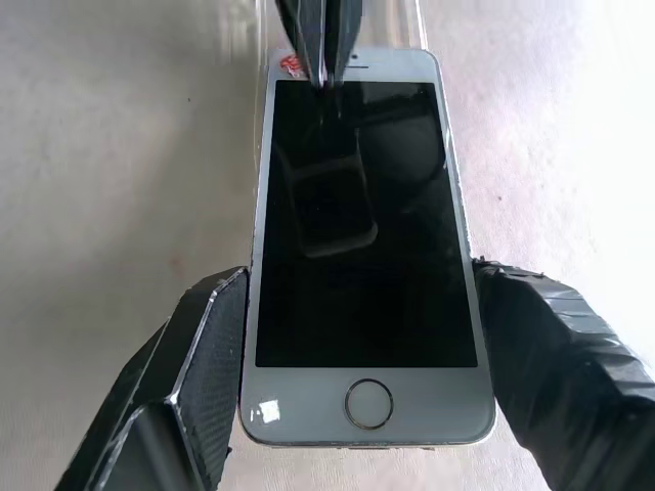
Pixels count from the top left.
<question>I wonder if the spot at pixel (125, 369) is further away from the camera than the white smartphone at (363, 230). (Y/N)</question>
<answer>N</answer>
<question>In this picture, how far from the camera is the spot at pixel (422, 294) in centimeters?</question>
<answer>9.6 centimetres</answer>
<question>Please tell me the depth of the spot at pixel (381, 271) as seen from the camera. (in centimeters)</question>
<answer>9.8 centimetres</answer>
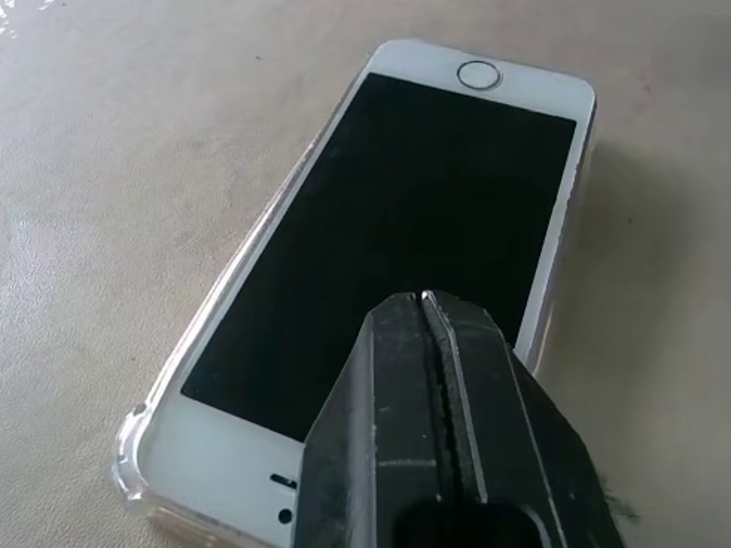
<question>I wonder if the spot at pixel (124, 288) is further away from the camera than the spot at pixel (97, 104). (Y/N)</question>
<answer>N</answer>
<question>In this picture, how far from the camera is the spot at pixel (270, 113) in centimeters?</question>
<answer>17.0 centimetres</answer>
<question>Please tell me the depth of the spot at pixel (634, 383) as seen from the camera. (in centimeters)</question>
<answer>12.1 centimetres</answer>
